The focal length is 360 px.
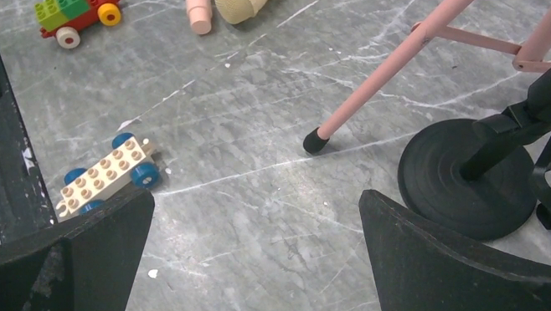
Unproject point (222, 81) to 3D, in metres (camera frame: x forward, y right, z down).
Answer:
(0.424, -0.063, -0.087)

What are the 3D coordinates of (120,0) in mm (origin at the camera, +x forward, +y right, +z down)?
(491, -214, -214)

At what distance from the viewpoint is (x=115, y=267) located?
4.54 inches

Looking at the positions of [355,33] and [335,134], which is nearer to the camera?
[335,134]

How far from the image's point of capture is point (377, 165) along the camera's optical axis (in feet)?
1.170

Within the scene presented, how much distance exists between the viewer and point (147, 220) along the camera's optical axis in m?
0.149

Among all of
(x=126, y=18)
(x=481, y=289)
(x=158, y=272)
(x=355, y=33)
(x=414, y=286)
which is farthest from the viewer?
(x=126, y=18)

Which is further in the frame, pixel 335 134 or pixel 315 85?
pixel 315 85

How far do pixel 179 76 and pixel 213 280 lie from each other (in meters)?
0.242

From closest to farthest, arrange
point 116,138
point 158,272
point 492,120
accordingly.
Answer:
1. point 492,120
2. point 158,272
3. point 116,138

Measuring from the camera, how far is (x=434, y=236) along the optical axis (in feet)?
0.308

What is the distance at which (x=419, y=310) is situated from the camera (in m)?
0.093

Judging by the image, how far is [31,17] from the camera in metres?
0.526

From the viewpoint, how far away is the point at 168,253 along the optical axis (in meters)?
0.359

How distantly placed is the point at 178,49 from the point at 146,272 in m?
0.267

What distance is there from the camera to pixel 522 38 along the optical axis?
379 mm

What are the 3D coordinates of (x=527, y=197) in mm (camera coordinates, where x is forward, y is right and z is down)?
(309, 212, 36)

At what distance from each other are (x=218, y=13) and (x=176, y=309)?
35.2 centimetres

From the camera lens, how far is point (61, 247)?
0.286 feet

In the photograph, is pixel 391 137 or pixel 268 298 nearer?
pixel 268 298

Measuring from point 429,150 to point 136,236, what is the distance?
284 mm

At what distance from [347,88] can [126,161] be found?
0.804ft
